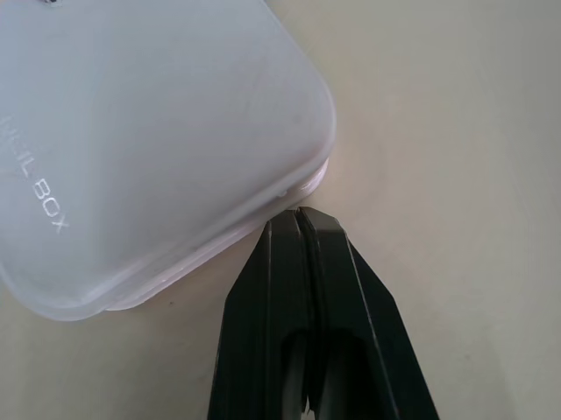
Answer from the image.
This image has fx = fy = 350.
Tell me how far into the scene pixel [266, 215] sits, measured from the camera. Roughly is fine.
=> 91 millimetres
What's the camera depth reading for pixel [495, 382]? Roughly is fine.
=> 87 millimetres
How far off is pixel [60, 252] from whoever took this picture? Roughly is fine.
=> 87 millimetres
